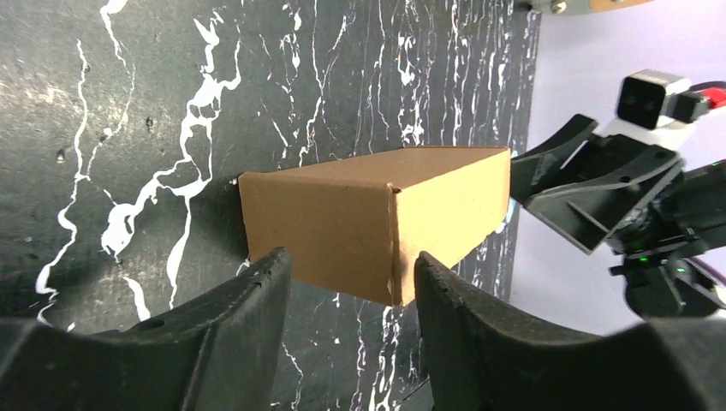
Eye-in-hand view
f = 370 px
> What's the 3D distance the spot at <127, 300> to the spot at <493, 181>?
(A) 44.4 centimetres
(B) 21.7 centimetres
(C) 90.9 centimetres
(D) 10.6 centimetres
B
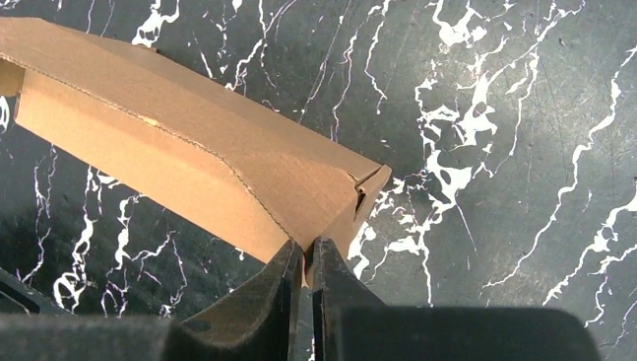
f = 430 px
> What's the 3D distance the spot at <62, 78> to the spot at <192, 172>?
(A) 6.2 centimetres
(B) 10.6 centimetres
A
